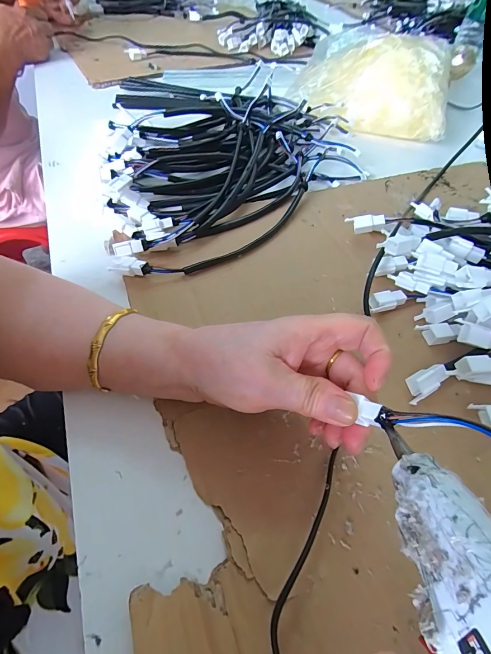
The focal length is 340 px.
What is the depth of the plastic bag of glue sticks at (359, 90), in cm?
52.6
